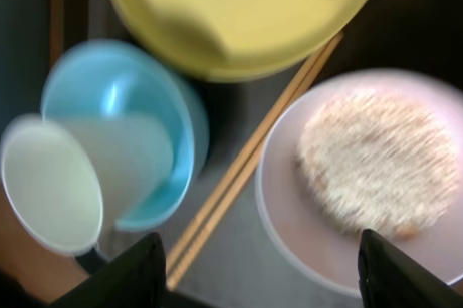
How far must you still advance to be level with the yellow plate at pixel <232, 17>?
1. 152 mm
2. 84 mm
1
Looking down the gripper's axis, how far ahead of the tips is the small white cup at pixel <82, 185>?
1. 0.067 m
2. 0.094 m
2
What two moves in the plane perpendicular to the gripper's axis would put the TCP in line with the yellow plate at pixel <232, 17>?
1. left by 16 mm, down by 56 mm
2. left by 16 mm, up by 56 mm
2
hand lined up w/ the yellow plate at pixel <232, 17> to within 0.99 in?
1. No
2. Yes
1
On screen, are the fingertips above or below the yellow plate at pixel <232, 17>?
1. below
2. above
1
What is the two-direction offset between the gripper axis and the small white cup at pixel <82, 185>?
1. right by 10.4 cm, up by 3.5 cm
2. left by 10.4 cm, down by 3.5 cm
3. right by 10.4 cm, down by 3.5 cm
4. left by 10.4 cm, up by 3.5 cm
2
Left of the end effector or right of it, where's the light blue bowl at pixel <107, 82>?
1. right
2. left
2
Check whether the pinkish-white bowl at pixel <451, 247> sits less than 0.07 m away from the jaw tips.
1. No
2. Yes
1
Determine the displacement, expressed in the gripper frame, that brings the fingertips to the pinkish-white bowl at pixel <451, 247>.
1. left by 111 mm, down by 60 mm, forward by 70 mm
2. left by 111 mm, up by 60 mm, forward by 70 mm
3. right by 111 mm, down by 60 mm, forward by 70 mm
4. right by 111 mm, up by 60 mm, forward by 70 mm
3
